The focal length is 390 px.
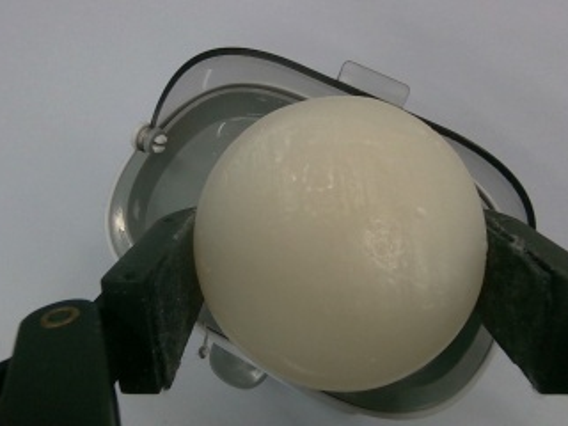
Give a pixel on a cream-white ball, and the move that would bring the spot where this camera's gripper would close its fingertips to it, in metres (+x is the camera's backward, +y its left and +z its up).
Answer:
(339, 240), offset (0.038, 0.004, 0.001)

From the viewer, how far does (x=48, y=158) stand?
0.624ft

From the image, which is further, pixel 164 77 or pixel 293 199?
pixel 164 77

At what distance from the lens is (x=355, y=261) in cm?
7.4

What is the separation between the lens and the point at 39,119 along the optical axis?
0.194 meters

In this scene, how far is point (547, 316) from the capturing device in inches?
2.66

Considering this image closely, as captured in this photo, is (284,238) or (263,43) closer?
(284,238)

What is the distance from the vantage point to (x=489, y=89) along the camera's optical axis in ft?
0.550

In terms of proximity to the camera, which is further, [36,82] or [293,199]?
[36,82]

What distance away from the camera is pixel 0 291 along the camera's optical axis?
18.1 centimetres

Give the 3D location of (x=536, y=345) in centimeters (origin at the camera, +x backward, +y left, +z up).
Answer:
(-7.0, -4.8, -2.5)

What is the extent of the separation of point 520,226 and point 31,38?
0.238m

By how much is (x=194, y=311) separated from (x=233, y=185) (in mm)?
31

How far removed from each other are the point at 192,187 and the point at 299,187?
75 mm

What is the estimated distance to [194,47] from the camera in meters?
0.191

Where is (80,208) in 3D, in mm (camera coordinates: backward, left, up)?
(-183, 94, 2)

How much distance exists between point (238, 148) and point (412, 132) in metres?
0.037

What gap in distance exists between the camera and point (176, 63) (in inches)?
7.50

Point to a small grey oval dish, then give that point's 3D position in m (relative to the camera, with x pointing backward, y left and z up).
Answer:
(149, 178), at (-0.136, 0.046, 0.012)
